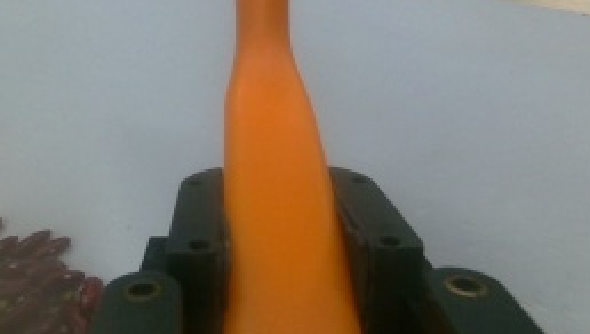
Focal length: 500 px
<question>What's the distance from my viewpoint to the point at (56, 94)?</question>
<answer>23.9 cm</answer>
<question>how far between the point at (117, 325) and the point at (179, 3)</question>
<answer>29.0 cm</answer>
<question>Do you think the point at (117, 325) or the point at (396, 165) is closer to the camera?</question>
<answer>The point at (117, 325)</answer>
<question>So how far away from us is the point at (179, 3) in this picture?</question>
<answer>31.7 cm</answer>
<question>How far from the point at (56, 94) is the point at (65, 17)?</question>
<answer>8.9 cm</answer>
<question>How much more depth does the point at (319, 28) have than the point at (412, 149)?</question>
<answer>7.6 cm</answer>
